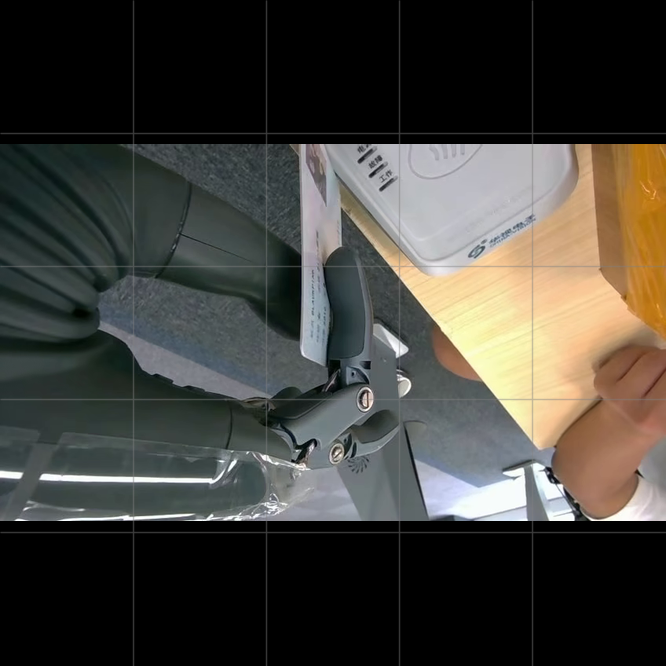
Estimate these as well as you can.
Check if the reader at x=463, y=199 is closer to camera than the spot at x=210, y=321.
Yes
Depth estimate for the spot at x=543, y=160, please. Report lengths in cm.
Roughly 14.5 centimeters
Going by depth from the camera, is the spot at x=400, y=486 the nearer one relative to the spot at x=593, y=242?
No
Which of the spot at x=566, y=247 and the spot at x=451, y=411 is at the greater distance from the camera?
The spot at x=451, y=411
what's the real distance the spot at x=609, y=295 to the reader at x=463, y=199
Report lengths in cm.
Roughly 19.5 centimeters
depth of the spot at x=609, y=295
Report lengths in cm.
Roughly 26.6 centimeters
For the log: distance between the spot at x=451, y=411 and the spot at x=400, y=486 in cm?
Roughly 115.4 centimeters
